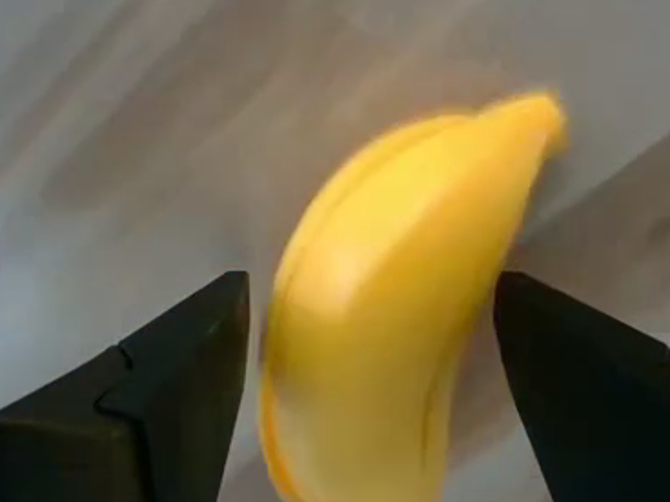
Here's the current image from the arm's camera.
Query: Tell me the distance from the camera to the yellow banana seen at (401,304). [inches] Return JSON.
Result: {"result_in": 3.8}
